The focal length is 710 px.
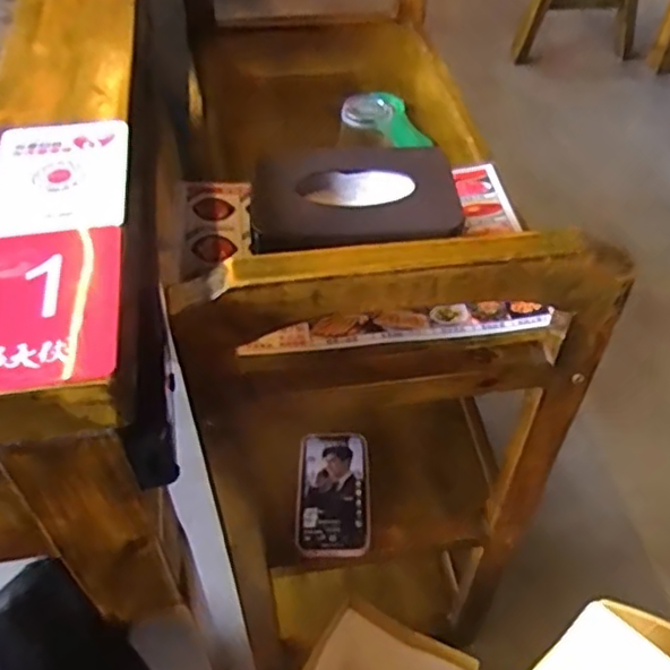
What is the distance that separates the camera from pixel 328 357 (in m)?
0.522

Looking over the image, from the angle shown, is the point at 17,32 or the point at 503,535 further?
the point at 503,535

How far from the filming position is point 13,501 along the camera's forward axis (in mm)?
435

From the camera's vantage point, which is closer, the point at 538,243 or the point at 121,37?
the point at 538,243

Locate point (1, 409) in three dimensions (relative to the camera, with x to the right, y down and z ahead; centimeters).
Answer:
(-16.1, 3.6, 34.6)

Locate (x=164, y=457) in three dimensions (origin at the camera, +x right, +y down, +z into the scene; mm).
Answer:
(-102, 73, 426)

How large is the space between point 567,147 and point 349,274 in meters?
1.289

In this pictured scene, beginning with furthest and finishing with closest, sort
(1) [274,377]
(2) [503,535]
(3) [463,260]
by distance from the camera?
(2) [503,535], (1) [274,377], (3) [463,260]

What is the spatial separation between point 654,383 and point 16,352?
1106 millimetres

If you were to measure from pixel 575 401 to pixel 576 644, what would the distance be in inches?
8.30

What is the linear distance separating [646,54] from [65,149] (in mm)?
1839

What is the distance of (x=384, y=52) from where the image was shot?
0.810 meters

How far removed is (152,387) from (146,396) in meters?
0.014

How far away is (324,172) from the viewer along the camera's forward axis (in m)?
0.539

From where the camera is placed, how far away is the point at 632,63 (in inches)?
72.77

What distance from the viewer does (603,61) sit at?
6.035 feet

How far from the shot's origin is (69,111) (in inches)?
20.00

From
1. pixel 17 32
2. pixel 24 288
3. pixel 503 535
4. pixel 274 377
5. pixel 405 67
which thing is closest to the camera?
pixel 24 288

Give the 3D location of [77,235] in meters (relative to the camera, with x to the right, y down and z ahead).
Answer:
(-0.146, -0.056, 0.404)

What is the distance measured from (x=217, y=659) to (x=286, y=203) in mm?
609

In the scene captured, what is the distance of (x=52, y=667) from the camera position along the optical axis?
538 mm

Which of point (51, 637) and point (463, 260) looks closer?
point (463, 260)

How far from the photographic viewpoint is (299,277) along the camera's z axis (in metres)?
0.414
